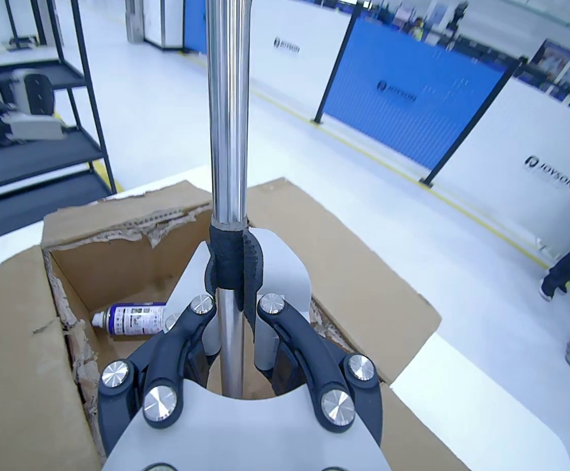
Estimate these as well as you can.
The surface at (180, 83) lies at roughly 2904 millimeters from the camera.
Of the shiny metal rod @ (227, 104) and the spray can @ (132, 318), the more remote from the camera is the spray can.
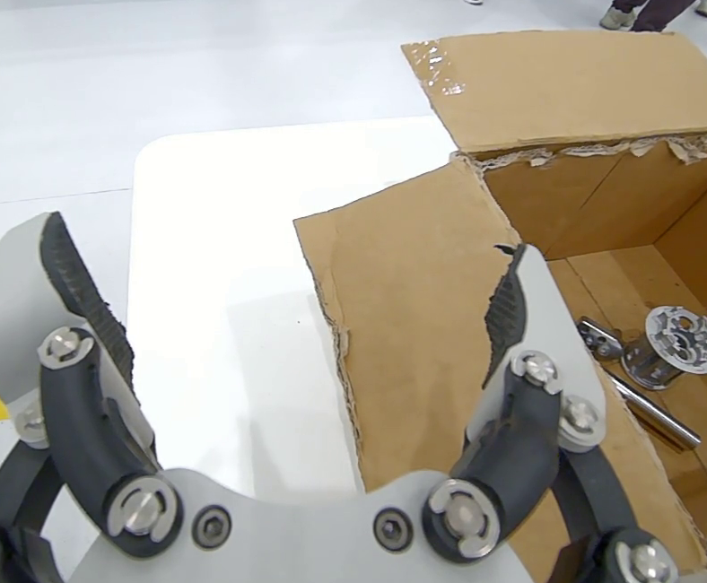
The box @ (549, 103) lies at roughly 322 millimeters from the camera.
Of the flange @ (677, 344) and the surface at (544, 418), the more remote from the camera is the flange @ (677, 344).
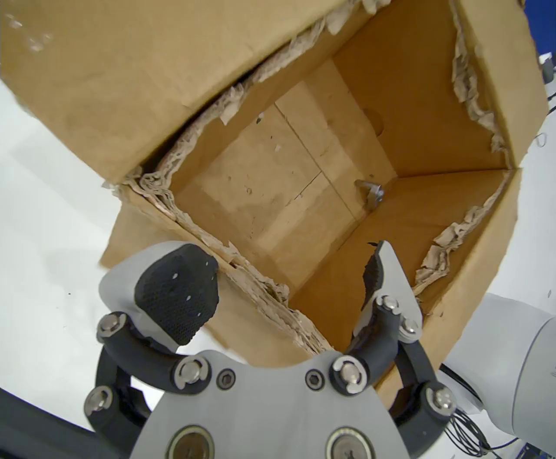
The open brown cardboard box @ (391, 87) lies at roughly 224 millimeters from the camera.
Of the surface at (234, 153) and the surface at (108, 281), the more remote from the camera is the surface at (234, 153).
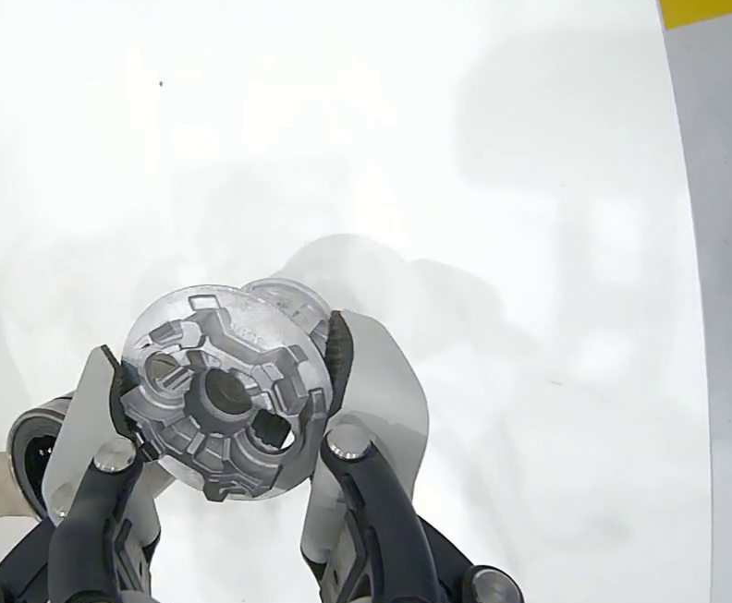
The round grey metal casting @ (225, 404) lies at roughly 101 millimeters from the camera.
Of the surface at (30, 194) and the surface at (551, 391), the more remote from the camera is the surface at (30, 194).
